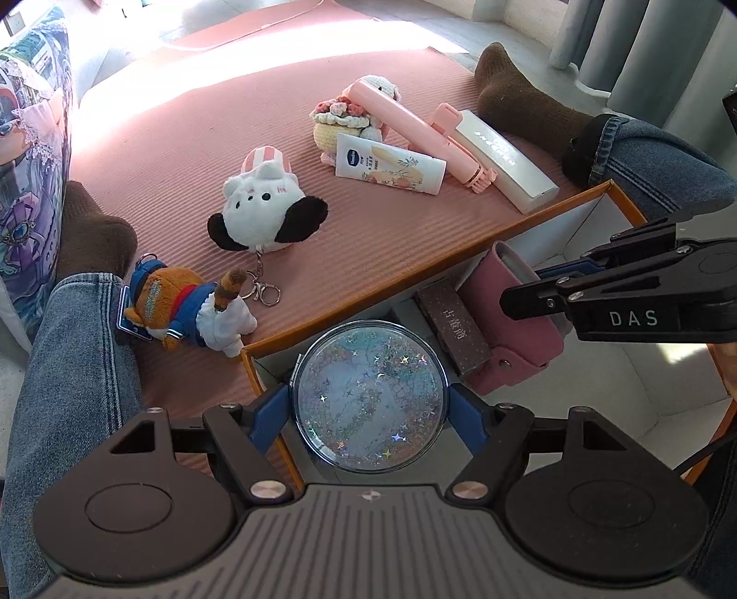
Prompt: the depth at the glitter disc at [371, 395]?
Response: around 0.129 metres

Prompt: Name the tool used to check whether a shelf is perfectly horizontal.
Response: A spirit level

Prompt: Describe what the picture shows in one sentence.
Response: A black gripper holds a round, sparkly item over an open box with a few things inside, while plush keychains, a tube and other small items lie on a pink surface between a person's legs.

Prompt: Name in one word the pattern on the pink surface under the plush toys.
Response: Stripes

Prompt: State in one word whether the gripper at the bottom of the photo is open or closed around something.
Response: Closed

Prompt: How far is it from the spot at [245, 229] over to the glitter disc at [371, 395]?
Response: around 0.184 metres

